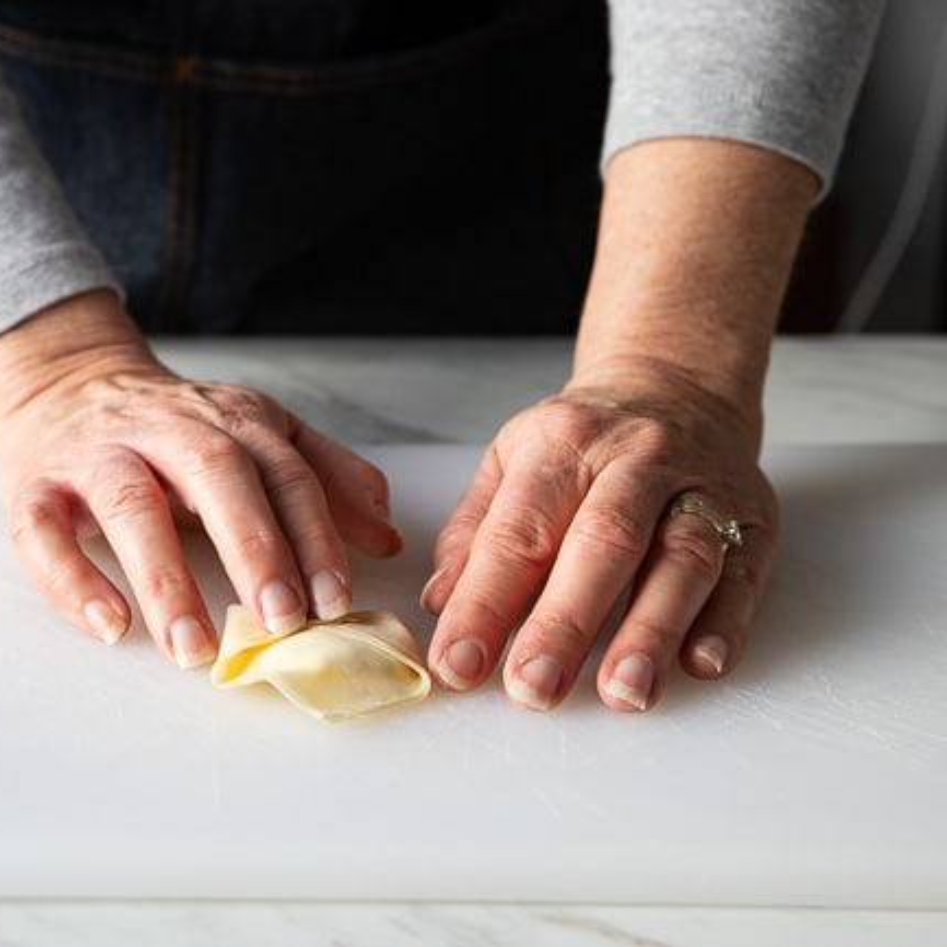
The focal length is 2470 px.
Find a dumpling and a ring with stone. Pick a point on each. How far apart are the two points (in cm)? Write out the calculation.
Dumpling: pixel (326, 663), depth ≈ 64.4 cm
Ring with stone: pixel (711, 517), depth ≈ 70.3 cm
Offset across the image ≈ 11.6 cm
Depth offset = 70.3 - 64.4 = 5.9 cm
Straight-line distance = √(offset across the image² + depth offset²) = √(11.6² + 5.9²) = 13.0 cm
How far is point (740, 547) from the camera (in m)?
0.70
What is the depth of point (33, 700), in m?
0.65
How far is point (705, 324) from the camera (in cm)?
76.4
